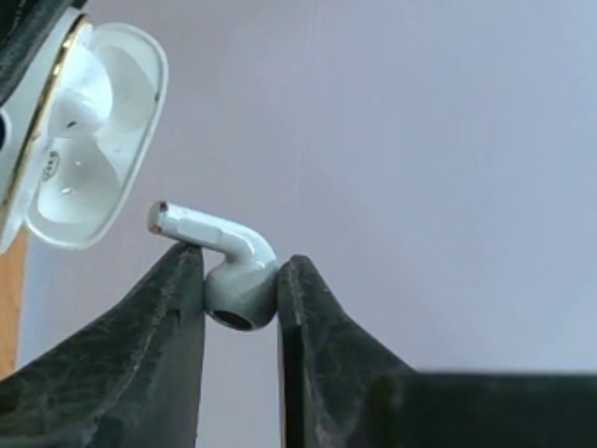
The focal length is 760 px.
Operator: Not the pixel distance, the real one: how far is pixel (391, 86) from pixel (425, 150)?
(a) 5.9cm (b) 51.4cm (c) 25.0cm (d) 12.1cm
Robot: a
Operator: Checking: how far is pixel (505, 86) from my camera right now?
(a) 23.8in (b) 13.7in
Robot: a
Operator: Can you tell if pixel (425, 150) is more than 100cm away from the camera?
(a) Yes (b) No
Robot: b
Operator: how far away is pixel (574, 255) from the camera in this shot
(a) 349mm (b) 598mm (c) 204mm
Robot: b
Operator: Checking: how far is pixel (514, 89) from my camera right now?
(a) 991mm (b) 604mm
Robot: b
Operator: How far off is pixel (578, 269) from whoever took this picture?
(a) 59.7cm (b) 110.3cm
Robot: a
